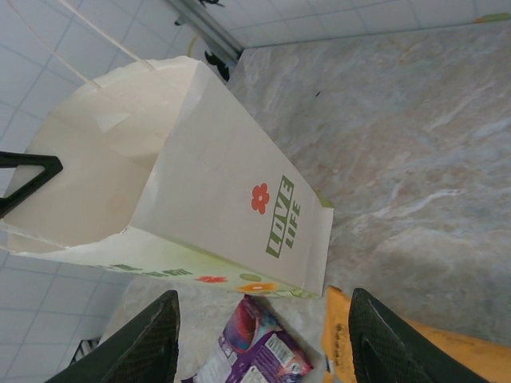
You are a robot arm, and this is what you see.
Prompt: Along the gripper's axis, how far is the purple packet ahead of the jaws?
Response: 174 mm

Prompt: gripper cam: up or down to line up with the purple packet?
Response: down

